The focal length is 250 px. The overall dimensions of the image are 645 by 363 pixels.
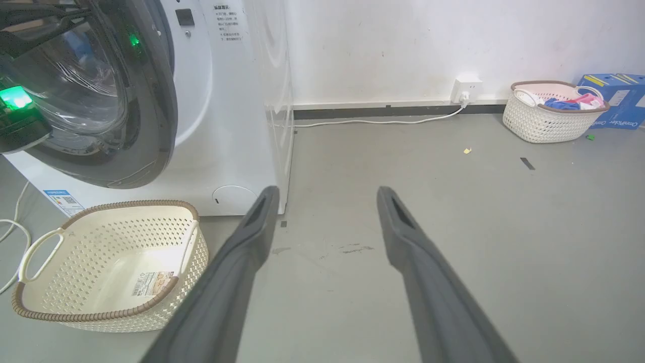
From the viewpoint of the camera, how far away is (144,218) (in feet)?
1.861

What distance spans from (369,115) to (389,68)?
0.203 metres

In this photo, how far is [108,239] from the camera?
576 millimetres

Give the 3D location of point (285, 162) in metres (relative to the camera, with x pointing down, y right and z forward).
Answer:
(-0.051, -0.101, 0.704)

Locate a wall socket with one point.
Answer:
(465, 87)

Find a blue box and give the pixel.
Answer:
(620, 101)

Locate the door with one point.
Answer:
(161,126)

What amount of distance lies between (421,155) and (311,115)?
0.482 meters

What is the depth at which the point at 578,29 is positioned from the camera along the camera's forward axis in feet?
2.767

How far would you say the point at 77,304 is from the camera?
49.7 cm

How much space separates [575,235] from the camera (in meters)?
0.616

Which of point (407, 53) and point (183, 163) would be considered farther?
point (407, 53)

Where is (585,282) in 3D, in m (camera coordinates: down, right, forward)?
(0.234, 0.606, 0.527)

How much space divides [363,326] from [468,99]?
95.0cm

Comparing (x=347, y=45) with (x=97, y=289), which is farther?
(x=347, y=45)

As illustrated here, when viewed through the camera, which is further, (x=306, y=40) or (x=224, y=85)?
(x=306, y=40)

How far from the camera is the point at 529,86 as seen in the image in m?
0.935

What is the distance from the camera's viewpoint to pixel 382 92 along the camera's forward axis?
1.009m

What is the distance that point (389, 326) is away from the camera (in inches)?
19.34

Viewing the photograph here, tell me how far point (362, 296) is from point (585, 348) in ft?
1.447
